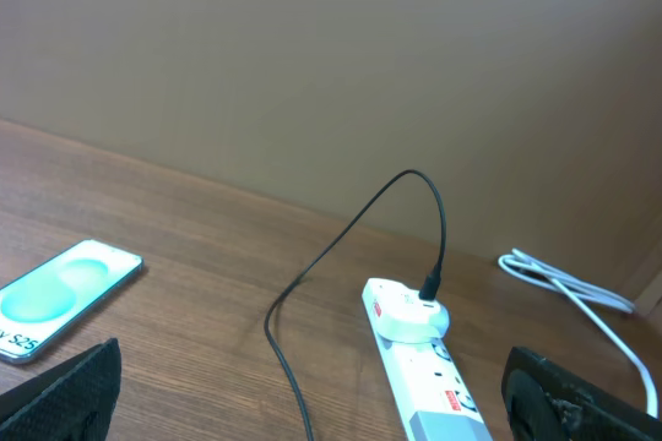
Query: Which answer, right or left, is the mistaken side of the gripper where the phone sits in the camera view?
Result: right
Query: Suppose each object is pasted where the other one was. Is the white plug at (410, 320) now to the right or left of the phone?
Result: left
